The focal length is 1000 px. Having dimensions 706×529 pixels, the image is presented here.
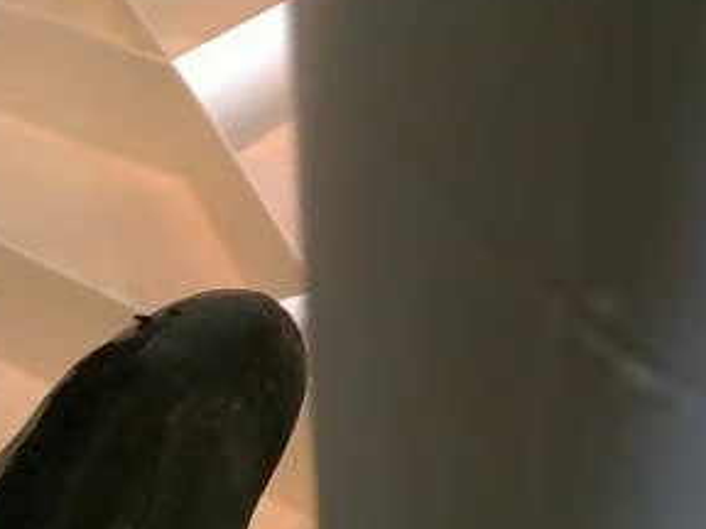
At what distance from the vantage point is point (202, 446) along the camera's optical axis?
0.08m

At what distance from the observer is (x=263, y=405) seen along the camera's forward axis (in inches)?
3.52

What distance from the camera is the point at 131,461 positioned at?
7.4cm

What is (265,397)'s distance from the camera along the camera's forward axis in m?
0.09

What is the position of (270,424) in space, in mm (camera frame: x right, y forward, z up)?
(-7, 91, -14)

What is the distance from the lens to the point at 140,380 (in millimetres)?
80

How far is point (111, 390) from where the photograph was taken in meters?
0.08

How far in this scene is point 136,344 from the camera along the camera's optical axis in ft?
0.28

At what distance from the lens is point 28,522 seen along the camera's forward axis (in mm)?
69

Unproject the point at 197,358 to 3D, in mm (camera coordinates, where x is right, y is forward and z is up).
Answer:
(-12, 84, -8)

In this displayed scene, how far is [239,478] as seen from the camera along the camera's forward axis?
0.277 ft

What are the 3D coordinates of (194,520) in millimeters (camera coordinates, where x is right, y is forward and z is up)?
(-12, 78, -19)
